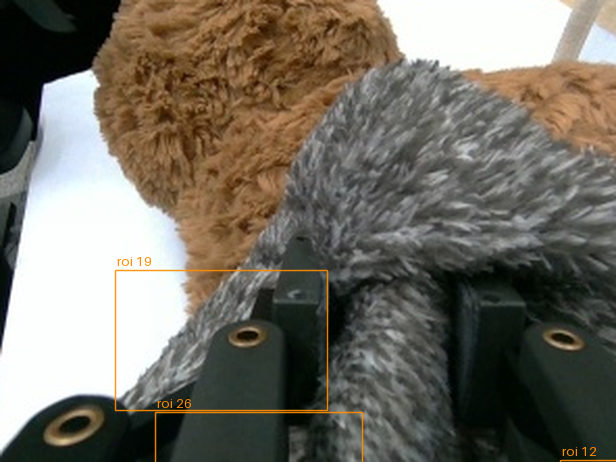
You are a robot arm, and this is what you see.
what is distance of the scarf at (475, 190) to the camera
77 millimetres
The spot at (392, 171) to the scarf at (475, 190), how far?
16 millimetres
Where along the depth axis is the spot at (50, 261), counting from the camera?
301 millimetres
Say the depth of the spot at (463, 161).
81 millimetres
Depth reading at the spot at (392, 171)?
84 millimetres
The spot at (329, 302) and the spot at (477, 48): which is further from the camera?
The spot at (477, 48)
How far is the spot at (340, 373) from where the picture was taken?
71 millimetres
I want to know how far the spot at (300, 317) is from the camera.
73 millimetres
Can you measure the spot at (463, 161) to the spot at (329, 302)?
35 millimetres
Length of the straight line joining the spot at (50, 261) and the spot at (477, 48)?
383 millimetres
